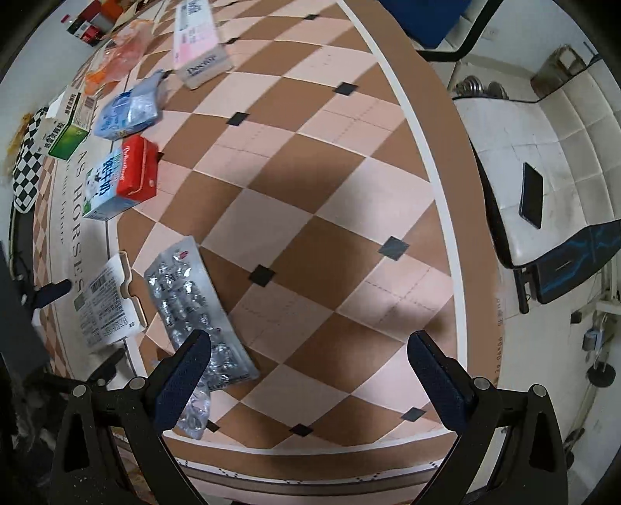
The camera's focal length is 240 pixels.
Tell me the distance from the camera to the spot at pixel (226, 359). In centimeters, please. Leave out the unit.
14.6
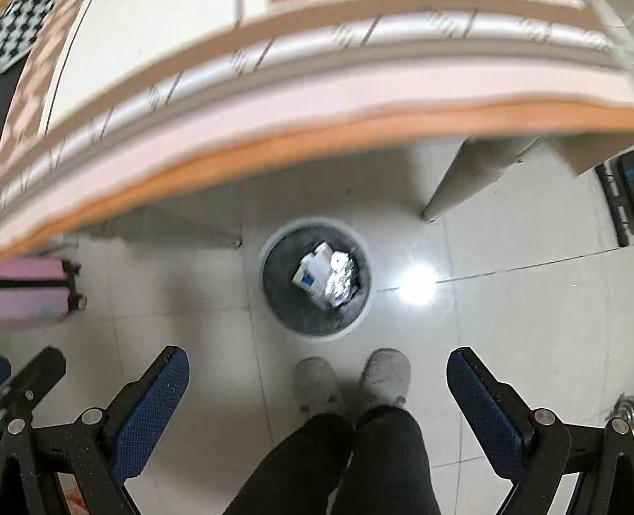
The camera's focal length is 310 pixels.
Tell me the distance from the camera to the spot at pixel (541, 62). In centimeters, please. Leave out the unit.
14.1
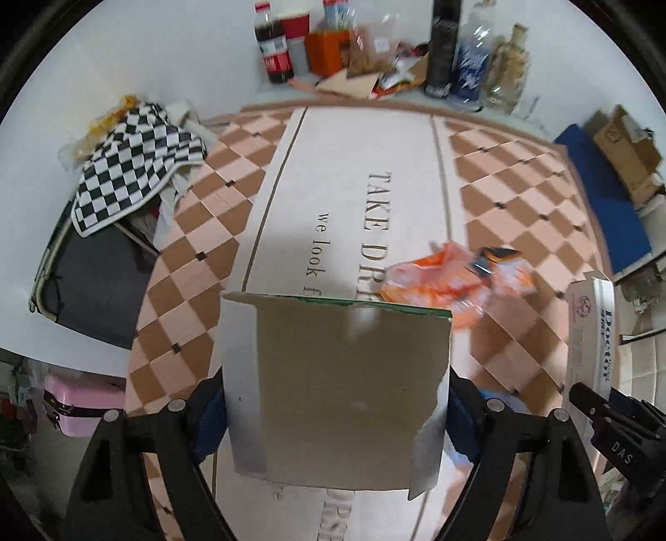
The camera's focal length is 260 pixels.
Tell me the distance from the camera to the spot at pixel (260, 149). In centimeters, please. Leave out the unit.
34.1
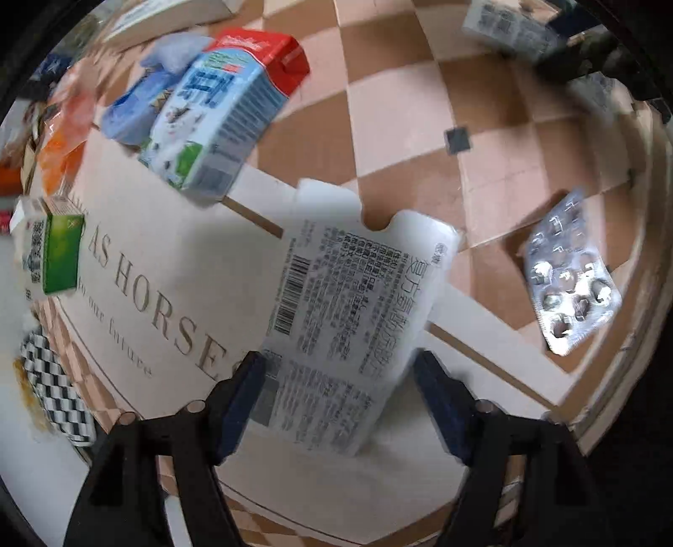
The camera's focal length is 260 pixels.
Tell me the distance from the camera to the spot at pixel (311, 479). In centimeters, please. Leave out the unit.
10.6
